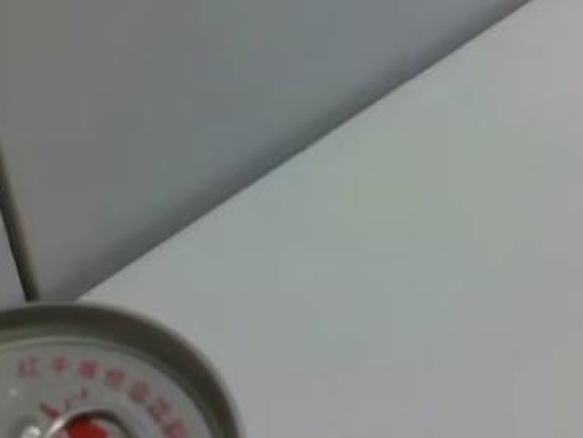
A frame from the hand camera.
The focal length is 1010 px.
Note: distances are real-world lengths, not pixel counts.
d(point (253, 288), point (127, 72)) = 63 mm.
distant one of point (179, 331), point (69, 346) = Point (179, 331).
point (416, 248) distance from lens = 267 mm.
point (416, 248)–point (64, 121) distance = 97 mm.
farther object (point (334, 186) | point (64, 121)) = Point (334, 186).
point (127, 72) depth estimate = 235 mm.
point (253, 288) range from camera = 257 mm.
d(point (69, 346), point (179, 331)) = 101 mm.
